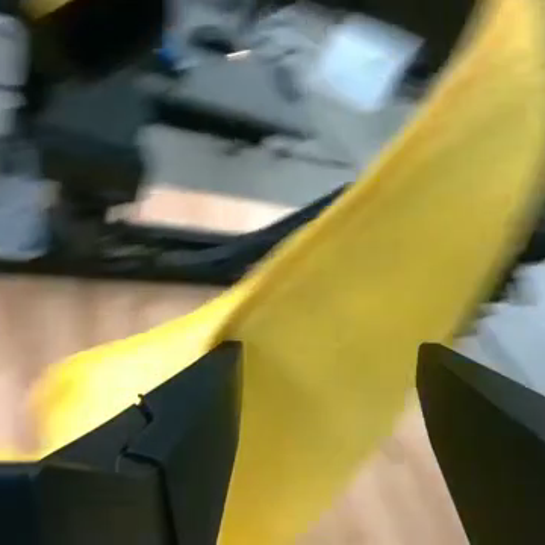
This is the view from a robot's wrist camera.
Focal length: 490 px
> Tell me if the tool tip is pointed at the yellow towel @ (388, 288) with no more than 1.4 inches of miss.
Yes
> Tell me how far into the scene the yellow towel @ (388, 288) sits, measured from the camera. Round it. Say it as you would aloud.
Five inches
